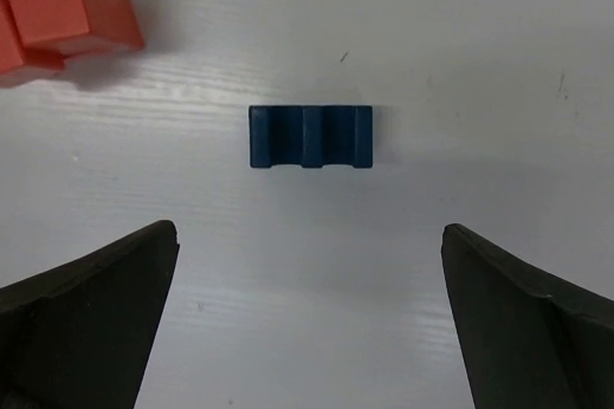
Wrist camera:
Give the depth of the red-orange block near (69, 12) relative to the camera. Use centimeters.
Approximately 18.3 centimeters
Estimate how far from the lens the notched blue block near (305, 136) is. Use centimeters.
Approximately 22.0 centimeters
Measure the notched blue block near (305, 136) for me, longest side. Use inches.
Approximately 2.3 inches
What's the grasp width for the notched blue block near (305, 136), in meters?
Approximately 0.029 meters
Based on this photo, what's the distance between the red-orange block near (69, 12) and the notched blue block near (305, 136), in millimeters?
Approximately 110 millimeters
